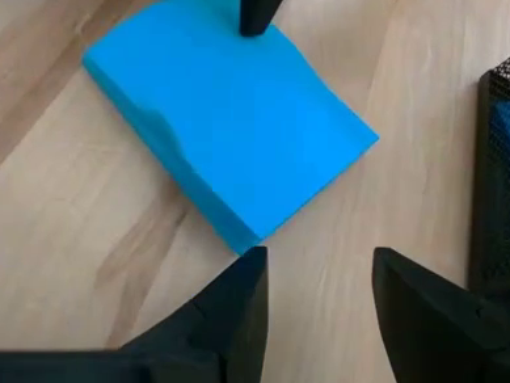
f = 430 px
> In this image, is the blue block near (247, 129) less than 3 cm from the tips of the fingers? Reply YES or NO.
NO
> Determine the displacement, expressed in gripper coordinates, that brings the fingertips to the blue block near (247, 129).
left: 1.9 cm / up: 2.9 cm / forward: 2.5 cm
